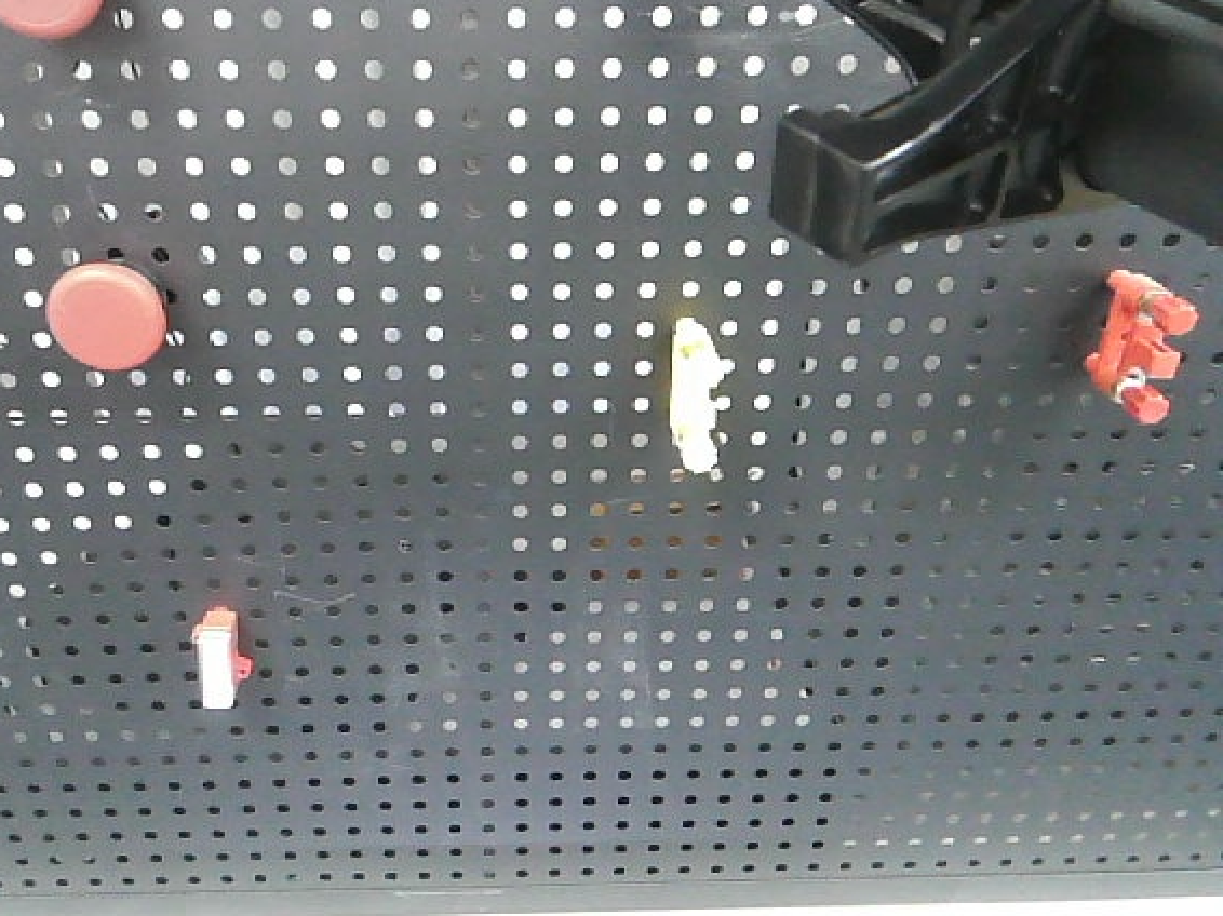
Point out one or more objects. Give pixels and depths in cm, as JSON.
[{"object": "black perforated pegboard panel", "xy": [338, 409], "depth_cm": 40.7}, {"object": "large red push button", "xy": [106, 316], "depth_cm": 36.4}]
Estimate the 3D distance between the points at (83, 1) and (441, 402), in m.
0.179
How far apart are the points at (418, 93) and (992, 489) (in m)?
0.277
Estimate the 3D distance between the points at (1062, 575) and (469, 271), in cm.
28.4
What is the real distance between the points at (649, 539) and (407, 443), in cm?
10.7
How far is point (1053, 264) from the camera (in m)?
0.393
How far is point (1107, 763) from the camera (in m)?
0.498
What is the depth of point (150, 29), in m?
0.346
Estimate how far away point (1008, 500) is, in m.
0.437
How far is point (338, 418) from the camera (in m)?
0.410
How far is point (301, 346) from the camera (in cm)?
39.4
